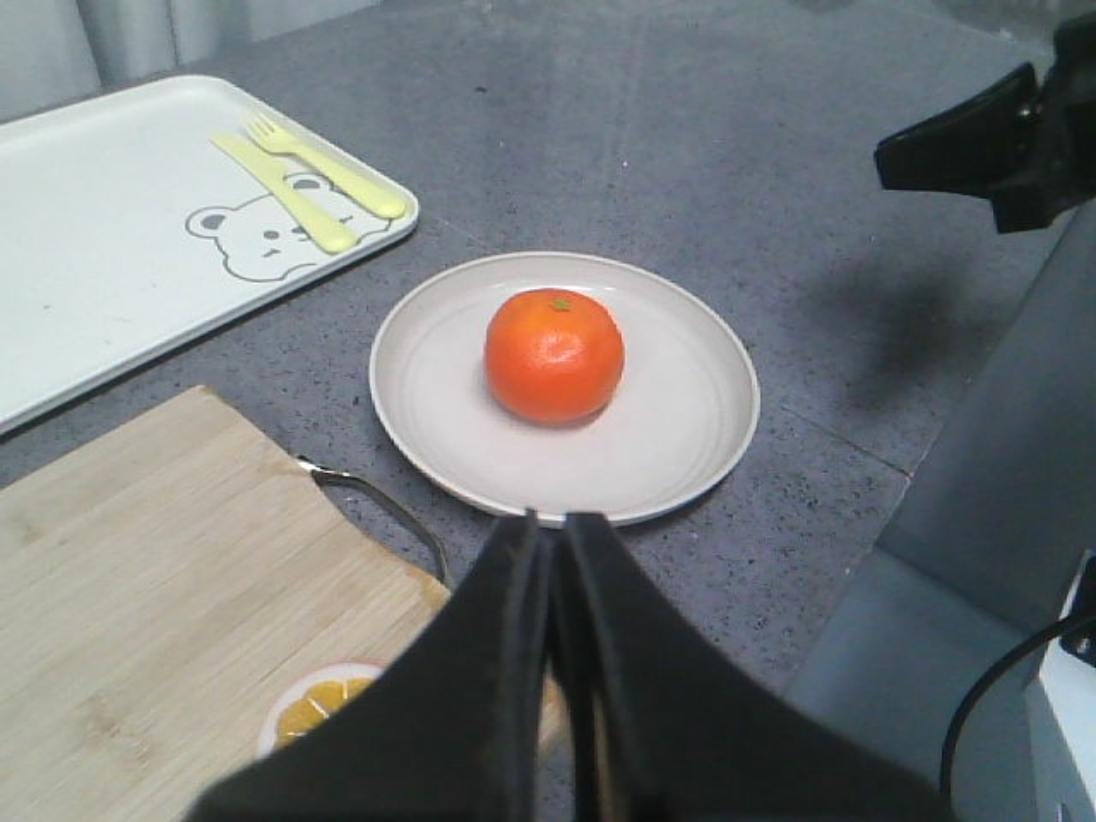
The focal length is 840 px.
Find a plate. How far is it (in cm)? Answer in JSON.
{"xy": [679, 420], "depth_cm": 44.3}
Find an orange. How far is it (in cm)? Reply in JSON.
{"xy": [553, 350], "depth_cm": 40.1}
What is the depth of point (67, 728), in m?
0.288
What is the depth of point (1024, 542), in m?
1.246
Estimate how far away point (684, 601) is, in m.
0.365
